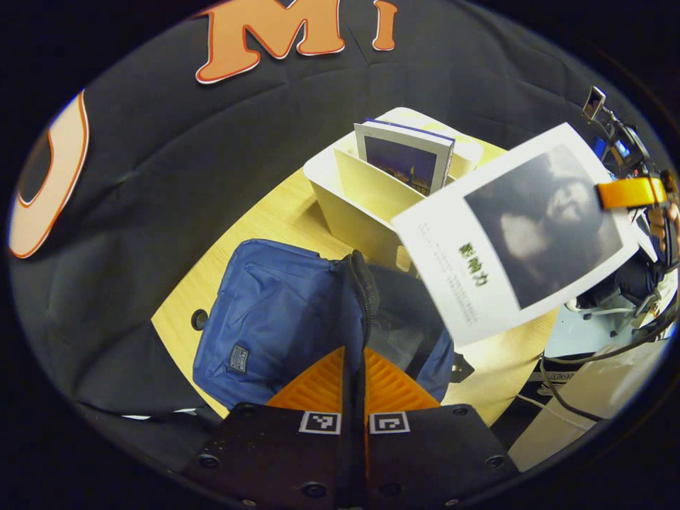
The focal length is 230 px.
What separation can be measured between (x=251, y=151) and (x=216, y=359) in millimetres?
479

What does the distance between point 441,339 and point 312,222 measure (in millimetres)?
410

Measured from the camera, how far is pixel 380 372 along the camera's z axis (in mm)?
103

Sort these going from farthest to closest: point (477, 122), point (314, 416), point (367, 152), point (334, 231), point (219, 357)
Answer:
point (477, 122), point (334, 231), point (367, 152), point (219, 357), point (314, 416)

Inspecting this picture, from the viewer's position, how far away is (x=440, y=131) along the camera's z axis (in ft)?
1.435

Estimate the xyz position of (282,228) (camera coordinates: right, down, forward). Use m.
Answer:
(-0.145, -0.076, 0.552)

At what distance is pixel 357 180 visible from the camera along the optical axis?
1.387ft

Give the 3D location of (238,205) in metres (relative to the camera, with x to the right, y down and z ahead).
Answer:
(-0.264, -0.145, 0.535)

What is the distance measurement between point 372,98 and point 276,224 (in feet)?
1.950

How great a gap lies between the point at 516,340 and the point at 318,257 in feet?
1.415

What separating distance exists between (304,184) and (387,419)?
0.636 metres

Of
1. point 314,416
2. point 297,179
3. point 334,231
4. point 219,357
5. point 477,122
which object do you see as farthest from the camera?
point 477,122

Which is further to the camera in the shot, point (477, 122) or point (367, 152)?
point (477, 122)

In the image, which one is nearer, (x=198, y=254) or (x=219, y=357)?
(x=219, y=357)

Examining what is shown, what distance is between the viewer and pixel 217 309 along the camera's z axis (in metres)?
0.337

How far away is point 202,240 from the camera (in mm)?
502

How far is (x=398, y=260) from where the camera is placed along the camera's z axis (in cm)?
39.3

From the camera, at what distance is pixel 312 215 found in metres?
0.556

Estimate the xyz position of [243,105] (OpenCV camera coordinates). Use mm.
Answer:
(-193, -334, 323)

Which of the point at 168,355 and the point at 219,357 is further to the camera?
the point at 168,355

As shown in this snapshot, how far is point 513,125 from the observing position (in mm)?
706

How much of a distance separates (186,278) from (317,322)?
1.418ft

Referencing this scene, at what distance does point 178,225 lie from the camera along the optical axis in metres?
0.406
